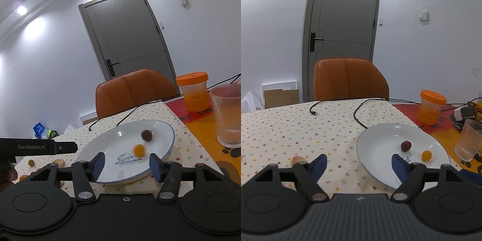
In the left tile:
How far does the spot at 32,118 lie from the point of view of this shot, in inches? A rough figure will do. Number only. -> 76
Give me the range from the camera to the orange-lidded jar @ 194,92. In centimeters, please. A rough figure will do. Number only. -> 35
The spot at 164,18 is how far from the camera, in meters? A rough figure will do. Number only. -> 1.16
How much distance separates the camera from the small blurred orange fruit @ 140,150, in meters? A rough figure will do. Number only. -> 0.27
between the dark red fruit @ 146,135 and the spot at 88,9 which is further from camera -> spot at 88,9
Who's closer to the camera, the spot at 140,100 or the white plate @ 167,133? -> white plate @ 167,133
